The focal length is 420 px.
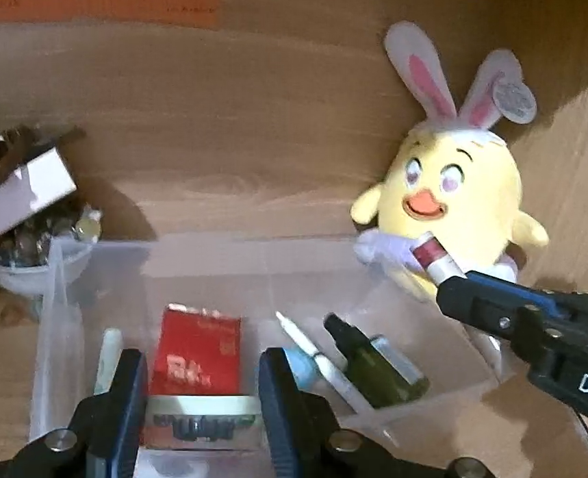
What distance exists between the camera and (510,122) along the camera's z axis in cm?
41.6

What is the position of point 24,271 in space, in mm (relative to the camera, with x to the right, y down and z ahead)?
(-181, 21, 242)

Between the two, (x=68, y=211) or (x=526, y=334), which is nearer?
(x=526, y=334)

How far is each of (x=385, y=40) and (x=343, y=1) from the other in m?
0.061

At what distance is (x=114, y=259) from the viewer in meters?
0.260

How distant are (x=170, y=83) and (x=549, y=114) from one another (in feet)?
1.235

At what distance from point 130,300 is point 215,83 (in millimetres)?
197

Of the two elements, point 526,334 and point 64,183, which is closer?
point 526,334

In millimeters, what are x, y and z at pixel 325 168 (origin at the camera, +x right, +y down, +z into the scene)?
(35, -74, 442)

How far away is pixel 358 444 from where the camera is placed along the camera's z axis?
0.254 feet

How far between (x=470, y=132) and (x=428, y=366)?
221 millimetres

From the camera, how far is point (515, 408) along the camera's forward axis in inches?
12.72

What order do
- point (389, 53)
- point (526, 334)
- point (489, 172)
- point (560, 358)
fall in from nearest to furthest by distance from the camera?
1. point (560, 358)
2. point (526, 334)
3. point (489, 172)
4. point (389, 53)

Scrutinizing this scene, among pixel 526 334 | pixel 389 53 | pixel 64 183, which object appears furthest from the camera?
pixel 389 53

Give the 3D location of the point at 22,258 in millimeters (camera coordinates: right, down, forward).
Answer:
(-187, 13, 248)

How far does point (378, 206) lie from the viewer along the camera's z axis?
450mm

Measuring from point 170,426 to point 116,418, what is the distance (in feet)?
0.093

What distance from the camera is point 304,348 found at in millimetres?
307

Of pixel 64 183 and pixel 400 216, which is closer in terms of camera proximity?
pixel 64 183

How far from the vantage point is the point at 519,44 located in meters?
0.388

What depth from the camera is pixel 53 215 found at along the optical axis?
286mm

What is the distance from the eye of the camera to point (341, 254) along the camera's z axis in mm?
341
